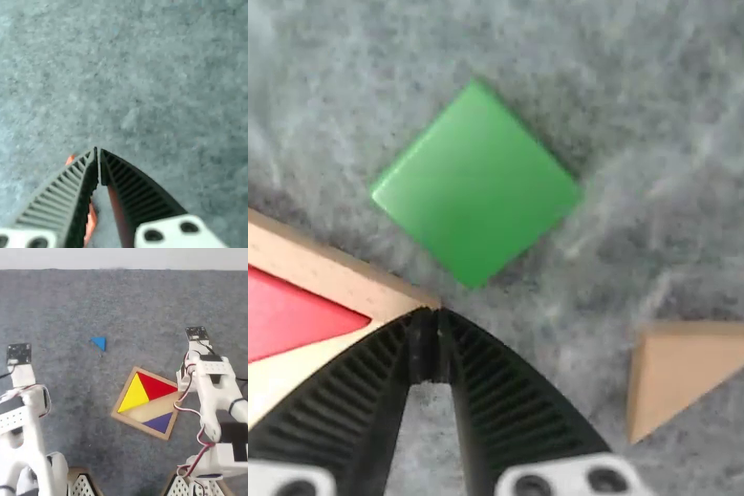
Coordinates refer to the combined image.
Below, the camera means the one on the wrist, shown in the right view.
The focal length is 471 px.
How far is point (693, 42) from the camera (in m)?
0.104
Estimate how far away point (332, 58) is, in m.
0.105
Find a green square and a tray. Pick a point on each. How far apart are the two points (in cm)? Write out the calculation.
Green square: pixel (478, 197), depth: about 10.6 cm
Tray: pixel (253, 239), depth: about 11.3 cm
Difference across the image: about 5.4 cm
Depth difference = 11.3 - 10.6 = 0.7 cm
Total distance = sqrt(difference across the image^2 + depth difference^2) = sqrt(5.4^2 + 0.7^2) = 5.4 cm
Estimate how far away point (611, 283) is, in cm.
12.3
